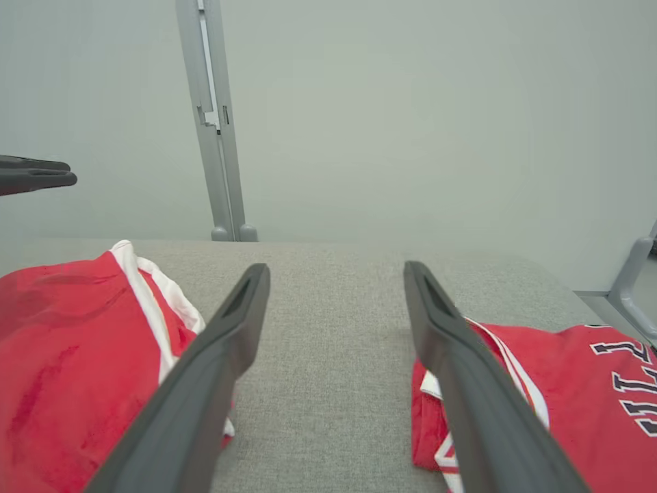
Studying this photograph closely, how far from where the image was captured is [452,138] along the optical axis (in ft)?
2.248

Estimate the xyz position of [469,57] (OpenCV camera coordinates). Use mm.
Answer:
(255, -343, 610)

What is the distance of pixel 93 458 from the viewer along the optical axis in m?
0.177

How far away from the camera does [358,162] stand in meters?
0.717

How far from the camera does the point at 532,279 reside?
0.409 metres

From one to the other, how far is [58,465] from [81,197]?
0.756 meters

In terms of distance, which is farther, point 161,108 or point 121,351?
point 161,108

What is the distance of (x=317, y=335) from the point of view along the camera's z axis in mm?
301

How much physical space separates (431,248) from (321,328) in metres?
0.225

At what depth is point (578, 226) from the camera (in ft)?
2.527

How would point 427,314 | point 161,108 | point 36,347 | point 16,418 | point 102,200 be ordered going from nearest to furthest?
point 427,314 < point 16,418 < point 36,347 < point 161,108 < point 102,200

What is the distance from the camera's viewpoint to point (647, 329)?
0.782 meters

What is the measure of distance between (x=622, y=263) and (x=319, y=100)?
0.814 m

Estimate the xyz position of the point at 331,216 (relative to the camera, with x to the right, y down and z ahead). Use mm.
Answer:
(6, -68, 783)

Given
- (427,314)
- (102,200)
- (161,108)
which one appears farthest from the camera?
(102,200)

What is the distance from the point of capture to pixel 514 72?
24.43 inches

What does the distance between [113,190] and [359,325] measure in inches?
27.66

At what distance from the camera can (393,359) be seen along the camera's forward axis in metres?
0.281

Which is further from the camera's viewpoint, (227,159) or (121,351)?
(227,159)

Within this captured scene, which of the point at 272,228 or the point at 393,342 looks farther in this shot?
the point at 272,228

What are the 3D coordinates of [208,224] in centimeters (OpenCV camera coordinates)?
(-28.2, -5.2, 78.8)

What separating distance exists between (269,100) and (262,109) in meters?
0.022

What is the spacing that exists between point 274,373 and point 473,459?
22.3cm
